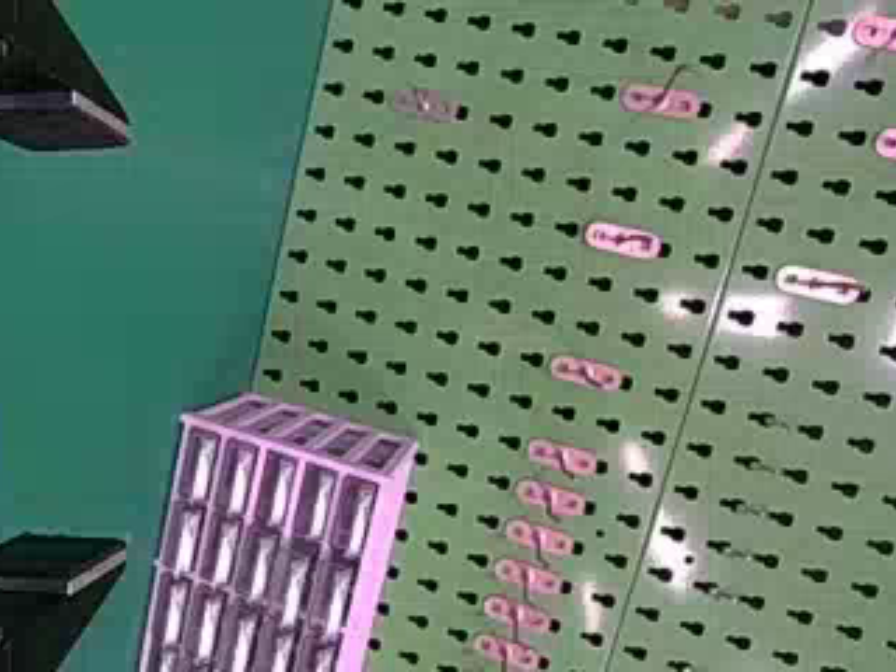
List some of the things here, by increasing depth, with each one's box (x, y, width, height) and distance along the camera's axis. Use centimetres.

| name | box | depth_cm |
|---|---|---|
| pink plastic drawer organizer | [140, 395, 277, 277] | 58.8 |
| pink pegboard hook | [776, 266, 92, 39] | 62.3 |
| pink pegboard hook | [622, 84, 84, 36] | 63.4 |
| pink pegboard hook | [585, 221, 79, 39] | 65.1 |
| pink pegboard hook | [552, 356, 72, 36] | 67.2 |
| pink pegboard hook | [515, 479, 76, 39] | 69.0 |
| pink pegboard hook | [529, 440, 76, 36] | 69.2 |
| pink pegboard hook | [504, 518, 73, 39] | 70.3 |
| pink pegboard hook | [493, 557, 75, 39] | 70.6 |
| pink pegboard hook | [484, 596, 70, 37] | 71.7 |

